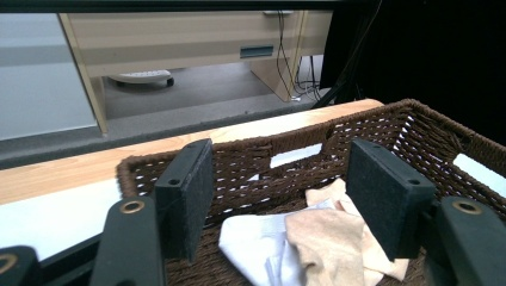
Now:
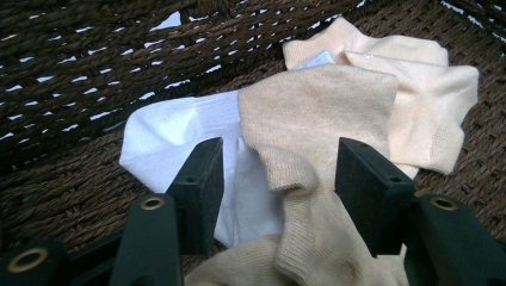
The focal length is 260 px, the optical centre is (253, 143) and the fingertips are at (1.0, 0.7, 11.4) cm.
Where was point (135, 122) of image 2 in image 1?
[226, 224]
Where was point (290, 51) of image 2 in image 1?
[309, 195]
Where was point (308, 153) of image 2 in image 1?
[318, 251]
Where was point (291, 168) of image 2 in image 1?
[311, 255]
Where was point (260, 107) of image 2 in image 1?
[295, 226]
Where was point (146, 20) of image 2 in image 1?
[245, 177]
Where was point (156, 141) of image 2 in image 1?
[237, 236]
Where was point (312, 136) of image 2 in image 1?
[320, 244]
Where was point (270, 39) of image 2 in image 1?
[298, 187]
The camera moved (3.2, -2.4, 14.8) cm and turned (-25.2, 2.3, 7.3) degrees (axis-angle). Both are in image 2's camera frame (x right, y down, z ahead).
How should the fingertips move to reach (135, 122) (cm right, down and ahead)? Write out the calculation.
Match in image 1: (226, 224)
Lens distortion: small
Without the rotation = (226, 224) rotated by (25.2, -2.3, -7.3) degrees = (219, 111)
Shift in x = 219 − 135 = 84 px
Pixels from centre = 219 − 253 = -34 px
Depth = (focal length × move right − pixels from centre × move ahead) ÷ shift = (260 × 3.2 − (-34) × 14.8) ÷ 84 = (832 − (-503.2)) ÷ 84 = 1335.2 ÷ 84 = 15.9 cm
Right of the camera = (x − centre x) × depth ÷ focal length = (135 − 253) × 15.9 ÷ 260 = -7.2 cm
Down from the camera = (y − centre y) × depth ÷ focal length = (122 − 143) × 15.9 ÷ 260 = -1.3 cm
Offset = (right, down, depth) − fingertips = (-7.2, -1.3, 15.9) − (1.0, 0.7, 11.4) = (-8.2, -2.0, 4.5) cm
Between the fingers? no
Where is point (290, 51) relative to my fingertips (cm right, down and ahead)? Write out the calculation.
Match in image 1: (309, 195)
Lens distortion: small
Without the rotation = (309, 195) rotated by (25.2, -2.3, -7.3) degrees = (298, 72)
Shift in y = 72 − 51 = 21 px
Pixels from centre = 72 − 143 = -71 px
Depth = (focal length × move down − pixels from centre × move ahead) ÷ shift = (260 × (-2.4) − (-71) × 14.8) ÷ 21 = (-624 − (-1050.8)) ÷ 21 = 426.8 ÷ 21 = 20.3 cm
Right of the camera = (x − centre x) × depth ÷ focal length = (290 − 253) × 20.3 ÷ 260 = 2.9 cm
Down from the camera = (y − centre y) × depth ÷ focal length = (51 − 143) × 20.3 ÷ 260 = -7.2 cm
Offset = (right, down, depth) − fingertips = (2.9, -7.2, 20.3) − (1.0, 0.7, 11.4) = (1.9, -7.9, 8.9) cm
Between the fingers? no
